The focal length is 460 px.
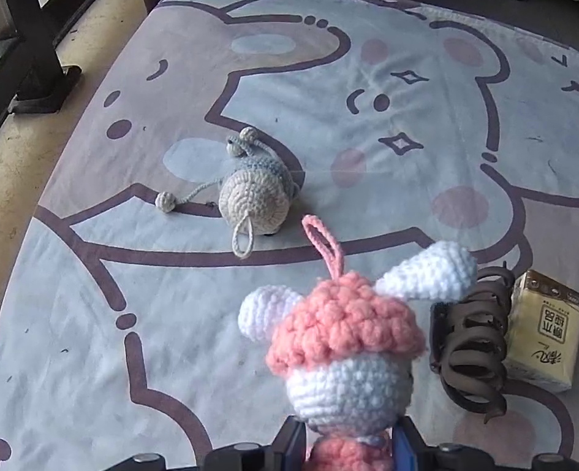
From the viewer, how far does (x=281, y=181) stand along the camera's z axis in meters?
0.32

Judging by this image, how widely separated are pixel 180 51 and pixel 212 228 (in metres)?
0.23

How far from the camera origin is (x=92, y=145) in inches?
15.10

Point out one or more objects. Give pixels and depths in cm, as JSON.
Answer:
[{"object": "yellow tissue pack", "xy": [547, 328], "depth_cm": 28.0}, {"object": "bear-print cloth", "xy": [106, 316], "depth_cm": 30.4}, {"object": "grey crochet mouse", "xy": [253, 187], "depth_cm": 30.6}]

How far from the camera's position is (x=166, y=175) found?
0.36 meters

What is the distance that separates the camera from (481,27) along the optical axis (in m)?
0.51

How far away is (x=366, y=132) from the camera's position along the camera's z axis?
391 millimetres

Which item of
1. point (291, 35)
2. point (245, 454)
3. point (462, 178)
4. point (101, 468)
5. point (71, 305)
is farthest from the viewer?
point (291, 35)

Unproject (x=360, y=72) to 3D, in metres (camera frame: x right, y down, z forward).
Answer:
(0.058, -0.161, 0.436)

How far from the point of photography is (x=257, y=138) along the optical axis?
1.254ft

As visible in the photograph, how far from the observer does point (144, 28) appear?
47.3 cm

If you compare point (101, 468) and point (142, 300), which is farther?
point (142, 300)

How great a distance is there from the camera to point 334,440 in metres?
0.14

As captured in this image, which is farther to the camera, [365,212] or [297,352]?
[365,212]

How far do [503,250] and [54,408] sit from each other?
343 millimetres

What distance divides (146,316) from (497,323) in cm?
22.4

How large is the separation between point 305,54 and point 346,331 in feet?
1.23

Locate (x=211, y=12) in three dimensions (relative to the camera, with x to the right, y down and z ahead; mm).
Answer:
(-101, -256, 486)
